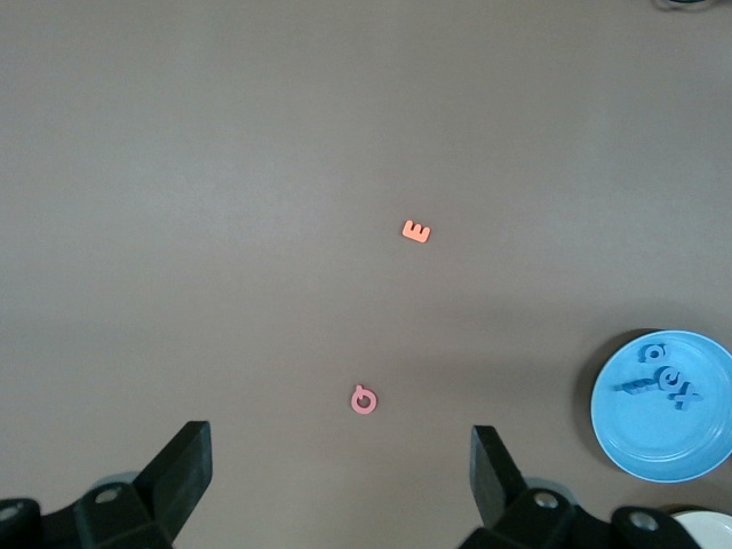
Along the viewing direction, how far away is the blue plate at (655, 448)? Answer in a sentence. -> The photo places the blue plate at (655, 448) at a depth of 0.580 m.
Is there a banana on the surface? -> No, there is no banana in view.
What's the as-the-crow-flies distance from point (287, 278) to the blue plate at (655, 448)? Answer in a sentence. -> In the real scene, point (287, 278) and the blue plate at (655, 448) are separated by 0.534 m, point to point.
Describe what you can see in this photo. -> A plain grey surface is seen from above, with a small orange piece and a small pink piece lying on it. On the right is a round blue plate holding several small blue pieces, with part of a white object below it. Two black gripper fingers reach in from the bottom edge.
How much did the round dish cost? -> Can't tell from the photo.
